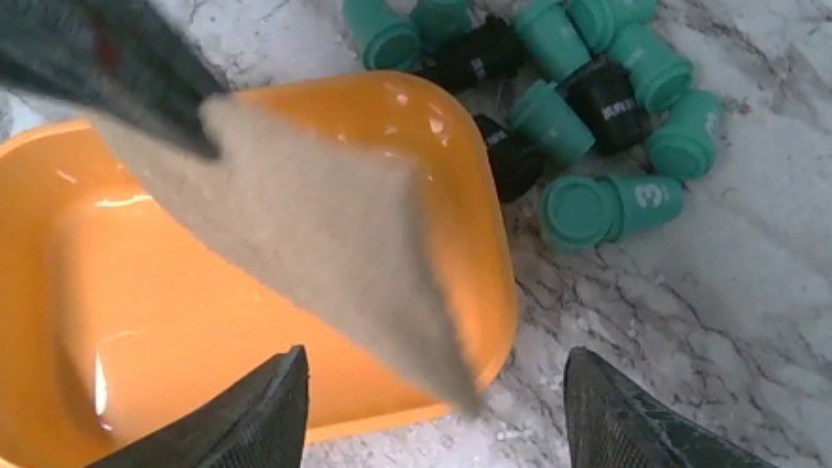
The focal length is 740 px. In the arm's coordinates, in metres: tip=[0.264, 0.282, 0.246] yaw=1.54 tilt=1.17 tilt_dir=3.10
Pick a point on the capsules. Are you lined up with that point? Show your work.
Capsules: pixel (611, 108)
Going straight down, the gripper lands at: (423, 455)
Offset right in the picture ≈ 0.097 m
Offset up in the picture ≈ 0.173 m
Picture right, in the arm's axes = (cos(yaw), sin(yaw)) = (cos(1.54), sin(1.54)) = (0.031, 1.000)
Picture up, in the arm's axes = (-sin(yaw), cos(yaw)) = (-1.000, 0.031)
Move = offset right × picture right + offset up × picture up = 0.097 × (0.031, 1.000) + 0.173 × (-1.000, 0.031) = (-0.170, 0.102) m
Target = tip + move = (0.264, 0.282) + (-0.170, 0.102) = (0.094, 0.384) m
Length of the move = √((-0.170)² + 0.102²) = 0.198 m
Lined up (within 0.02 m)? 0.198 ≥ 0.02, so no
